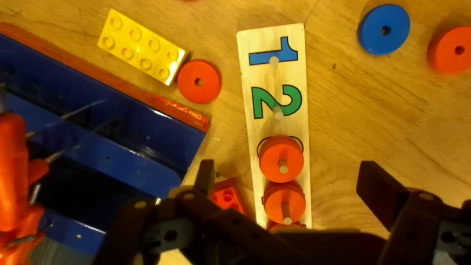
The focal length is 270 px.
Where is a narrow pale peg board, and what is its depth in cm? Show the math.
Position in the image: (262, 75)
Endpoints: (247, 131), (308, 125)
Span in the image = sqrt((308 - 247)^2 + (131 - 125)^2) = 61 px
Real span ≈ 5.3 cm
Depth = focal length * real span / span in the image = 270 * 5.3 / 61 = 23.5 cm
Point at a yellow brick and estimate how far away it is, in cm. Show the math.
Position in the image: (141, 48)
Endpoints: (103, 26), (178, 69)
Span in the image = sqrt((178 - 103)^2 + (69 - 26)^2) = 86 px
Real span ≈ 6.5 cm
Depth = focal length * real span / span in the image = 270 * 6.5 / 86 = 20.4 cm
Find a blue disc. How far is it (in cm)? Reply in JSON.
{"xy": [385, 30], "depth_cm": 21.6}
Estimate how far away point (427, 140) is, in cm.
24.5
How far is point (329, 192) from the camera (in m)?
0.265
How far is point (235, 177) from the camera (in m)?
0.265
